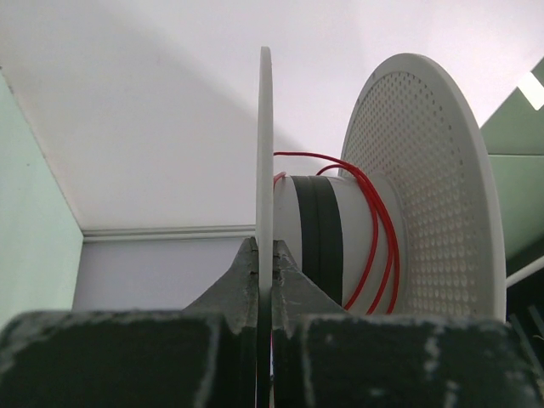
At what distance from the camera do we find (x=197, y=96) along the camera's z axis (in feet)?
2.171

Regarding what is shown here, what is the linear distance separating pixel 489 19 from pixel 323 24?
280mm

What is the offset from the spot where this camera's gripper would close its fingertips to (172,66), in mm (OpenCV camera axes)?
(-163, -248, 457)

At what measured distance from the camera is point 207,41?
57.7 centimetres

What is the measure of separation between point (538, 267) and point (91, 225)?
194.1 cm

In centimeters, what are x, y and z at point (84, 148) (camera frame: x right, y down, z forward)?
(-37.3, -11.1, 72.4)

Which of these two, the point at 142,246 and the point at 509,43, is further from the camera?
the point at 142,246

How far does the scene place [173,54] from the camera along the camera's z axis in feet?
1.928

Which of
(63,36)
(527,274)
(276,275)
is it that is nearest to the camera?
(276,275)

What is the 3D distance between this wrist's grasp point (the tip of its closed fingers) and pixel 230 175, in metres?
0.718

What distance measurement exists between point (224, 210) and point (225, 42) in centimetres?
48.0

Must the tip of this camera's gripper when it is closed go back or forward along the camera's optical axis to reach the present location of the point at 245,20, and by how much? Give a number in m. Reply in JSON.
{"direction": "forward", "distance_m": 0.408}

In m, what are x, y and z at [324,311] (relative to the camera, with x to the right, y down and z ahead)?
(0.012, 0.024, 0.081)

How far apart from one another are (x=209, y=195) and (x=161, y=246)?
228 millimetres

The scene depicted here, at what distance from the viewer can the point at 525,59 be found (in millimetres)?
681

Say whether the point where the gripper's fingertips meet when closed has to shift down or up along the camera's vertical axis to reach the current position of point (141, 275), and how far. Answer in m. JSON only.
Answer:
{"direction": "down", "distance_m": 0.168}

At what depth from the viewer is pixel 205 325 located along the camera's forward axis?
3.7 cm

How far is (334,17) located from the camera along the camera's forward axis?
56.9cm

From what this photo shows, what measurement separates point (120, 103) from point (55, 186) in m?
0.240

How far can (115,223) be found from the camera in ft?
3.130

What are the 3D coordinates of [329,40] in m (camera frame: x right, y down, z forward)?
(0.094, -0.269, 0.600)

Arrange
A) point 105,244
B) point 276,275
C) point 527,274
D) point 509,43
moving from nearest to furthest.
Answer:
point 276,275, point 509,43, point 105,244, point 527,274

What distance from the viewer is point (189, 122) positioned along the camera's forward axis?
27.92 inches

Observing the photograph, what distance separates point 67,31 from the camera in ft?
1.751

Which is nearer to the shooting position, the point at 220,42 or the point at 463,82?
the point at 220,42

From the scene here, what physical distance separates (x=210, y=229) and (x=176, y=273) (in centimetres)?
15.0

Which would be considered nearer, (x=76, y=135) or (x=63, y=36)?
(x=63, y=36)
